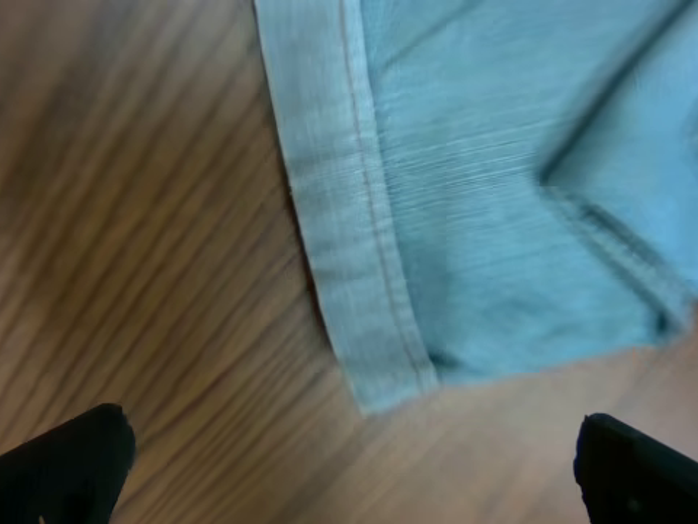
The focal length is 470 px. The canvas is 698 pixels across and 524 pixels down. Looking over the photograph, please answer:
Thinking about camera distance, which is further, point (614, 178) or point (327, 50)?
point (614, 178)

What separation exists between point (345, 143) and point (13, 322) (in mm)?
137

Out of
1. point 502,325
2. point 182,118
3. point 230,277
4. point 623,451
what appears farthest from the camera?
point 502,325

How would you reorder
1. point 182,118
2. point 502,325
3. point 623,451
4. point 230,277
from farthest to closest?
point 502,325, point 230,277, point 182,118, point 623,451

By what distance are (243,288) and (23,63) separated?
10.2cm

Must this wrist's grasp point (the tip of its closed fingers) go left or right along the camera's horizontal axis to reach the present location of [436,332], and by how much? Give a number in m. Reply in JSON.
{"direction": "right", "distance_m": 0.038}

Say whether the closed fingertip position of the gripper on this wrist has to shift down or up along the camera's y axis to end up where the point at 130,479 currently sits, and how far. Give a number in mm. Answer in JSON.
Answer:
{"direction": "down", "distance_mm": 59}

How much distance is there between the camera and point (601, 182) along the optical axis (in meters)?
0.199

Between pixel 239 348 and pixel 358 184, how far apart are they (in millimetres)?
82

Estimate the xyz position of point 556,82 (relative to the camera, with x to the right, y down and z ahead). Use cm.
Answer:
(8.3, -7.2, 18.8)

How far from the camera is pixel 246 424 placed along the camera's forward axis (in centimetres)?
20.5

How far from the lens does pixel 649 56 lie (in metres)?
0.189

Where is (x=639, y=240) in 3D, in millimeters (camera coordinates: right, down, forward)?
(132, -10, 212)

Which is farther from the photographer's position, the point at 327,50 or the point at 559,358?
the point at 559,358

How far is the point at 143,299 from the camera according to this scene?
17.8cm

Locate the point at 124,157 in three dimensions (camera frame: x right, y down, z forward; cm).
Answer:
(-7.7, -3.6, 16.2)

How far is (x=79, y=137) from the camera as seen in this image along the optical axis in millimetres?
157

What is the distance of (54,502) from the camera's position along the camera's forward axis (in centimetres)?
7.4

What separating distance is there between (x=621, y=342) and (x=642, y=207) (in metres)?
0.069

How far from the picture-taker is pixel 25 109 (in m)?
0.152

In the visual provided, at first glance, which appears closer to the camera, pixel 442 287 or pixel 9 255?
pixel 9 255

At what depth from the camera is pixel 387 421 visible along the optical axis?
0.220 metres

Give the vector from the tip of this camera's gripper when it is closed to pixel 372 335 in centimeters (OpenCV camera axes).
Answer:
(1.0, -0.3, 10.4)

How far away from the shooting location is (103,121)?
15.8 centimetres

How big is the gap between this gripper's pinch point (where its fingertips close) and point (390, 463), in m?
0.149

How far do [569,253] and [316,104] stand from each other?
0.131 m

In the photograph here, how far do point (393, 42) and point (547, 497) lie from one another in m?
0.247
